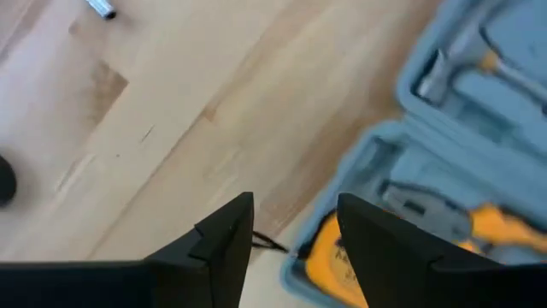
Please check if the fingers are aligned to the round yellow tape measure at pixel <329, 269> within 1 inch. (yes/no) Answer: no
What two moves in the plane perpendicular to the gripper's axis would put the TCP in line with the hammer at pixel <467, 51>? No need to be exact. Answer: right: 9 centimeters; up: 6 centimeters
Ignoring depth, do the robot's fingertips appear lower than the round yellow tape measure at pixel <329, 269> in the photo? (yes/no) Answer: no
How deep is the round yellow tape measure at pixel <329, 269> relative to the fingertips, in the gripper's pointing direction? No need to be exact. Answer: 4 centimeters
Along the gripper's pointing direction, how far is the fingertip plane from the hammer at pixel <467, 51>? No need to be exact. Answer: 6 centimeters
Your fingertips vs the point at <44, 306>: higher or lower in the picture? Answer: higher
